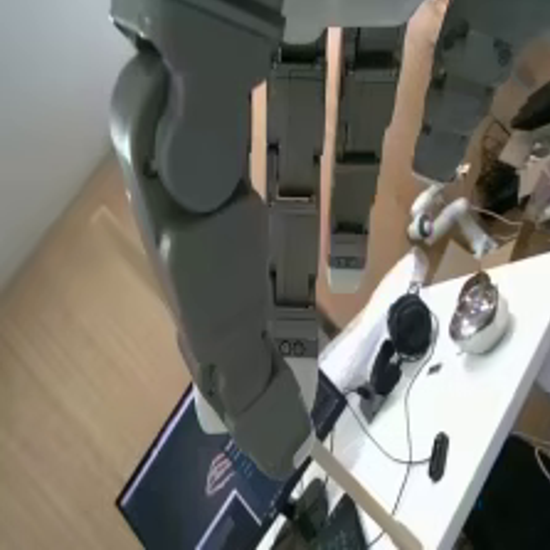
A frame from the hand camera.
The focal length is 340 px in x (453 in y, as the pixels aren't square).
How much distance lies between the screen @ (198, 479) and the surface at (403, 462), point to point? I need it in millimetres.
They're about 496 mm apart.
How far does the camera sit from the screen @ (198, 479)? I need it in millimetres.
About 849 mm from the camera.
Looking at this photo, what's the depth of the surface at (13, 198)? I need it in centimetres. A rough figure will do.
Roughly 202 cm.
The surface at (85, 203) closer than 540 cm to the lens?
yes
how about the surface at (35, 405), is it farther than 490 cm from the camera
no
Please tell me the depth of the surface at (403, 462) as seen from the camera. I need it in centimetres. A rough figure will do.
The depth is 65 cm.
